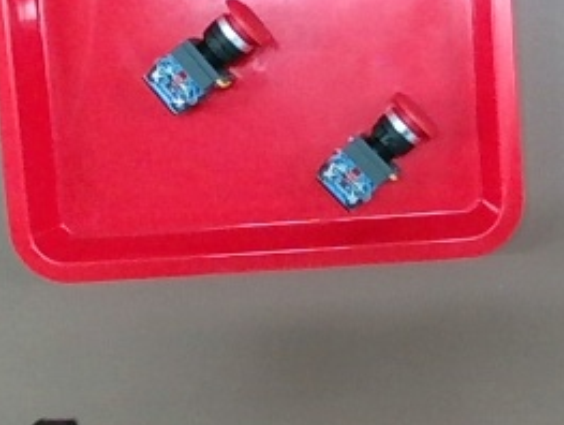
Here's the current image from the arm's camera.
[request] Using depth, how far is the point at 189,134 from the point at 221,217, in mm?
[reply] 60
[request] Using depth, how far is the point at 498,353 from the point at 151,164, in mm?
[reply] 268
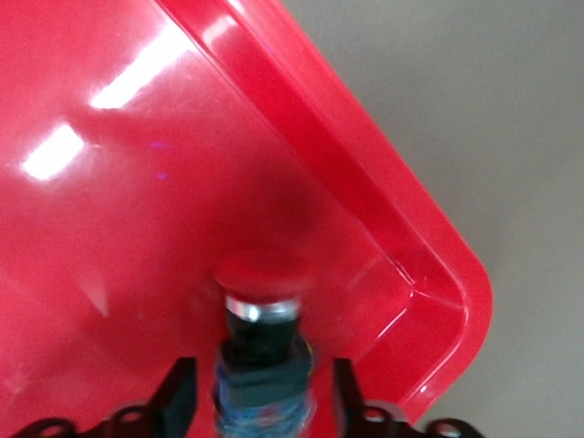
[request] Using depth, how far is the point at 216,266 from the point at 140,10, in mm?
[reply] 97
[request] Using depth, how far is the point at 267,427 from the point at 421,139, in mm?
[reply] 137
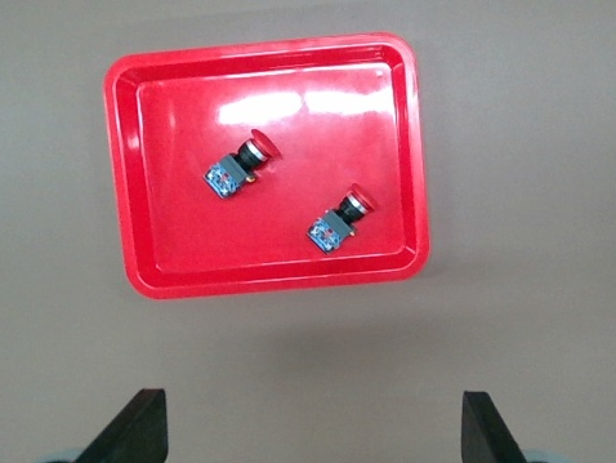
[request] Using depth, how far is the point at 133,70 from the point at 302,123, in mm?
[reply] 184
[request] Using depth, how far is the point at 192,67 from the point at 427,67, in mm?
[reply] 253
